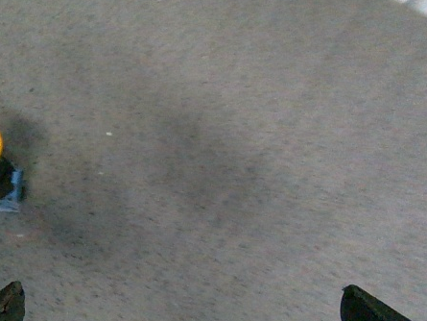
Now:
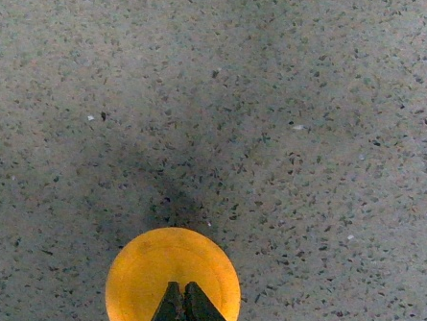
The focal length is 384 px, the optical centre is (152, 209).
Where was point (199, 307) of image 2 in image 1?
on the gripper
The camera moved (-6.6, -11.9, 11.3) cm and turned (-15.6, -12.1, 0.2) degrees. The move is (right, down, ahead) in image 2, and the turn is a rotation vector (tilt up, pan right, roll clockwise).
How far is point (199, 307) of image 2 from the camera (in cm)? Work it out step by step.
Match in image 1: it moves with the camera, so can't triangulate
Depth: about 8.8 cm
